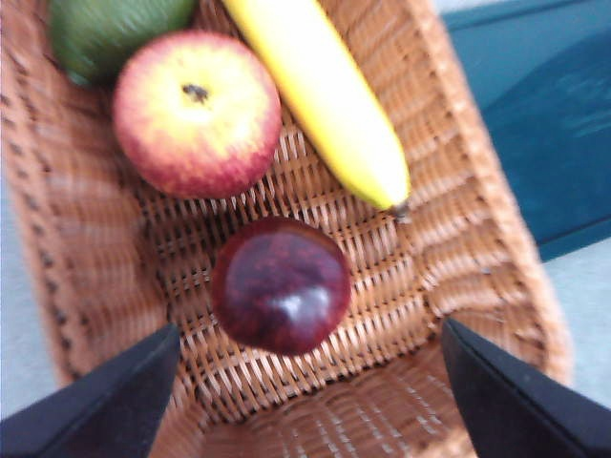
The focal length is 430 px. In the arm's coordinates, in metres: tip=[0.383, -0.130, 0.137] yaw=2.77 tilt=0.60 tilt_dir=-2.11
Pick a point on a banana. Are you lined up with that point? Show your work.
Banana: pixel (320, 91)
Spot straight below the gripper: (301, 333)
Error right in the image: about 0.009 m
Error up in the image: about 0.110 m
Image right, in the arm's axes = (cos(yaw), sin(yaw)) = (cos(2.77), sin(2.77)) = (-0.932, 0.363)
Image up, in the arm's axes = (-sin(yaw), cos(yaw)) = (-0.363, -0.932)
Move = error right * image right + error up * image up = 0.009 * (-0.932, 0.363) + 0.110 * (-0.363, -0.932) = (-0.048, -0.099) m
Goal = tip + move = (0.383, -0.130) + (-0.048, -0.099) = (0.335, -0.229) m
Distance to move = sqrt((-0.048)^2 + (-0.099)^2) = 0.110 m
Lined up (within 0.02 m)? 0.110 >= 0.02, so no
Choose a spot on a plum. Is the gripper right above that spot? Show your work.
Plum: pixel (282, 284)
Spot straight below the gripper: (301, 333)
Error right in the image: about -0.008 m
Error up in the image: about 0.018 m
Image right, in the arm's axes = (cos(yaw), sin(yaw)) = (cos(2.77), sin(2.77)) = (-0.932, 0.363)
Image up, in the arm's axes = (-sin(yaw), cos(yaw)) = (-0.363, -0.932)
Move = error right * image right + error up * image up = -0.008 * (-0.932, 0.363) + 0.018 * (-0.363, -0.932) = (0.001, -0.020) m
Goal = tip + move = (0.383, -0.130) + (0.001, -0.020) = (0.384, -0.150) m
Distance to move = sqrt(0.001^2 + (-0.020)^2) = 0.02002 m
Lined up (within 0.02 m)? 0.02002 >= 0.02, so no
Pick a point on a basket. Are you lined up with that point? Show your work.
Basket: pixel (477, 248)
Spot straight below the gripper: (301, 333)
Error right in the image: about 0.084 m
Error up in the image: about 0.038 m
Image right, in the arm's axes = (cos(yaw), sin(yaw)) = (cos(2.77), sin(2.77)) = (-0.932, 0.363)
Image up, in the arm's axes = (-sin(yaw), cos(yaw)) = (-0.363, -0.932)
Move = error right * image right + error up * image up = 0.084 * (-0.932, 0.363) + 0.038 * (-0.363, -0.932) = (-0.092, -0.005) m
Goal = tip + move = (0.383, -0.130) + (-0.092, -0.005) = (0.291, -0.135) m
Distance to move = sqrt((-0.092)^2 + (-0.005)^2) = 0.092 m
Lined up (within 0.02 m)? 0.092 >= 0.02, so no
